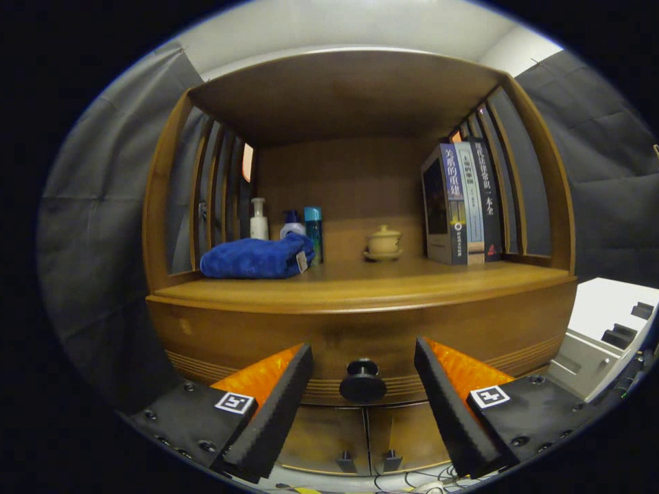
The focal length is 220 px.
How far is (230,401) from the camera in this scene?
6.4 centimetres

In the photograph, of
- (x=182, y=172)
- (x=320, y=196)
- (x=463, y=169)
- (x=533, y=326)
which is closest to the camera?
(x=533, y=326)

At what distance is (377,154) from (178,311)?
1.977 ft

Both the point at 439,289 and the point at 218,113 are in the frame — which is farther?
the point at 218,113

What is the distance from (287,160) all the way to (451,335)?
61.3cm

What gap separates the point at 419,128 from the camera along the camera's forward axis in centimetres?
48.8

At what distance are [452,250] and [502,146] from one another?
0.823 feet

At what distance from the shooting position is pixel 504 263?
0.29 meters

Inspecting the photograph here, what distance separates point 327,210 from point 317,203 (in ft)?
0.12

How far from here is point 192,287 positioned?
282 mm

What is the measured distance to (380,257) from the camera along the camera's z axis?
0.48 metres

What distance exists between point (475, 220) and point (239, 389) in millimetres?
410

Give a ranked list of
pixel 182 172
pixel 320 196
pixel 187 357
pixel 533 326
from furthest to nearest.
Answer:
pixel 320 196, pixel 182 172, pixel 187 357, pixel 533 326

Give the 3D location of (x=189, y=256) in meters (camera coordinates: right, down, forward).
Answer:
(-0.259, 0.016, 0.354)

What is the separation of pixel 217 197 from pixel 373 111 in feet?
1.32

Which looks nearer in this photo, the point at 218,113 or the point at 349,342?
the point at 349,342

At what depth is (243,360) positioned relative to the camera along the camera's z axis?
0.22 meters

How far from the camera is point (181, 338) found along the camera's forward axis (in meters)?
0.23

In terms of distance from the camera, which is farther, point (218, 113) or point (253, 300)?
point (218, 113)

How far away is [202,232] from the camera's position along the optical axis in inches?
14.73

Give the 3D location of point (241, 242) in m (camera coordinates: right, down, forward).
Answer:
(-0.181, -0.012, 0.440)

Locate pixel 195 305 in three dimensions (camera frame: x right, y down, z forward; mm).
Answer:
(-163, 77, 227)

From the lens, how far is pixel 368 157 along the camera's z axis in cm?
56.6
